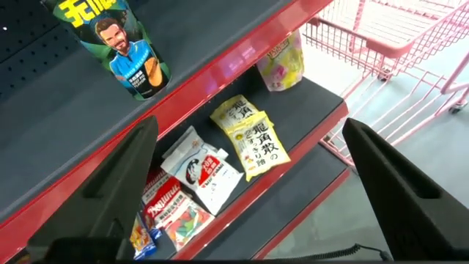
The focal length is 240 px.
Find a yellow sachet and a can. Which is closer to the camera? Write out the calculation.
Yellow sachet: pixel (261, 152), depth ≈ 67.7 cm
Can: pixel (101, 21), depth ≈ 24.6 cm
Comparison: 24.6 < 67.7
Answer: can
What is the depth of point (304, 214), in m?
0.992
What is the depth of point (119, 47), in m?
0.267
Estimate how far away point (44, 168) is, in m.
0.314
